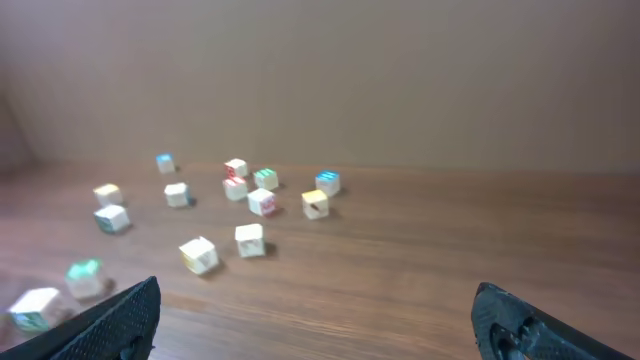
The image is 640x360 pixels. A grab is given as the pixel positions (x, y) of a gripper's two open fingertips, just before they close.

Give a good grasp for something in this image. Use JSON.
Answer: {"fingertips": [[231, 249], [271, 243]]}

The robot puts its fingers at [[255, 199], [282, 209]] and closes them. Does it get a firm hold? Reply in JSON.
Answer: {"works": true}

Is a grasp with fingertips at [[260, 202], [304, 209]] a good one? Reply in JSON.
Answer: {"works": false, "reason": "blocked"}

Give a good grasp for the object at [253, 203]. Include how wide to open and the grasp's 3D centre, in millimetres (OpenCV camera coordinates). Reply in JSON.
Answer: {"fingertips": [[241, 205], [285, 209]], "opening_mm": 78, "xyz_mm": [-86, 45, 513]}

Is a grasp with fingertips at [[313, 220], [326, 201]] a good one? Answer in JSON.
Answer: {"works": true}

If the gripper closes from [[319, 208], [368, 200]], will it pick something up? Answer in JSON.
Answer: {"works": false, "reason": "finger_hits_object"}

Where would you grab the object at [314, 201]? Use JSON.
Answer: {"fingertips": [[298, 214], [332, 206]]}

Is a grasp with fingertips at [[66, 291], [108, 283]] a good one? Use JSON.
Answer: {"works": true}

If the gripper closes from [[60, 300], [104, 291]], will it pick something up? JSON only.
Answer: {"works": false, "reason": "blocked"}

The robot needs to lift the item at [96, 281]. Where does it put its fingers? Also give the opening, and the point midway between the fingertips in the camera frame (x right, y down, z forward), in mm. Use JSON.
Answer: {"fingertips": [[60, 297], [114, 271]], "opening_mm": 56, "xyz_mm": [-272, 125, 382]}

